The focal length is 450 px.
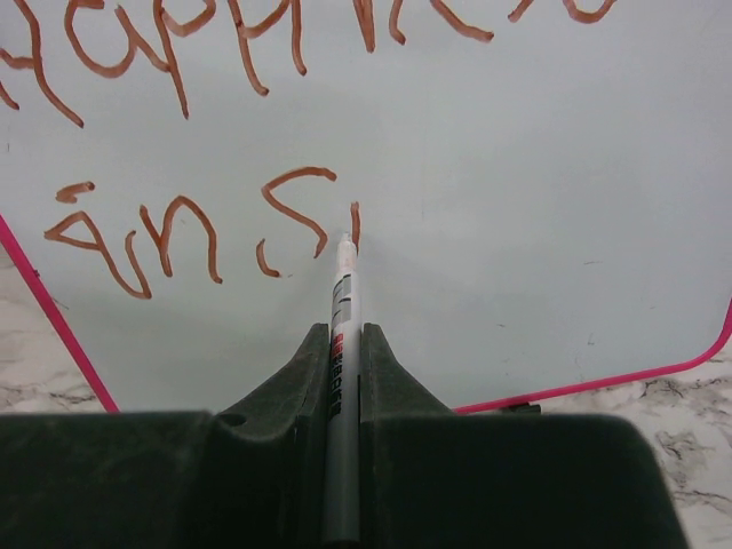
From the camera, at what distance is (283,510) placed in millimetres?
65

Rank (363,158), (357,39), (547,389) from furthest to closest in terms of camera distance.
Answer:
1. (547,389)
2. (363,158)
3. (357,39)

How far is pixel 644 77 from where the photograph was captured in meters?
0.184

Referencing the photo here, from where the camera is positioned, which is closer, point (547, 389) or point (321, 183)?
point (321, 183)

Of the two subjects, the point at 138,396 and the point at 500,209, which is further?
the point at 138,396

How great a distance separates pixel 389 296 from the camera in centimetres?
22.2

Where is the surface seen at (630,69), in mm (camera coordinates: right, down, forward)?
(107, -85, 182)

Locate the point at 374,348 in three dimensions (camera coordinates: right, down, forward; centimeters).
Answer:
(0.1, 1.9, 11.9)

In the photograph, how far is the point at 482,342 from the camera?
0.240 metres

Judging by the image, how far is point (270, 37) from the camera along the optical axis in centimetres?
16.5

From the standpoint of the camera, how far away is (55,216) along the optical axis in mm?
191

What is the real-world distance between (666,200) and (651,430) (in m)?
0.157

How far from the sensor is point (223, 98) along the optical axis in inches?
6.83

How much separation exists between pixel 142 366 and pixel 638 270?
261mm

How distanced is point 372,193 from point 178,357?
13.0 centimetres

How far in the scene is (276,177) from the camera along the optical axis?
0.190 metres

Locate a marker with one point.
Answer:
(342,275)

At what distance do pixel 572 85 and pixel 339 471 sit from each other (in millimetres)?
174
